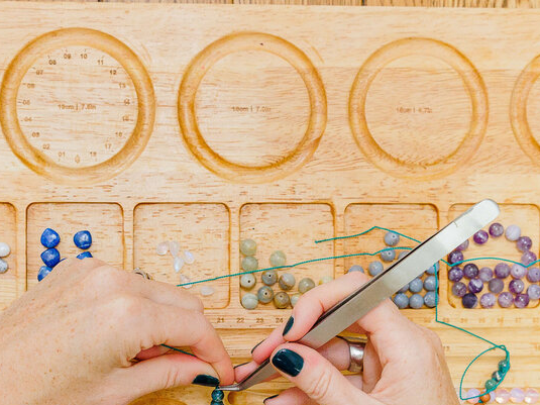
> Which of these is closer to the viewer: the metal tweezers or the loose bead pile at (499, 276)?
the metal tweezers
> The metal tweezers — how wide is it in reality (cm)? A rough figure will do.
1 centimetre
> How long would a straight line from the metal tweezers at (385, 286) to the loose bead pile at (499, 276) be (cm)? A rough figure will do.
11 centimetres
> The metal tweezers — how long is it (cm)? A rough figure will do.
13 centimetres
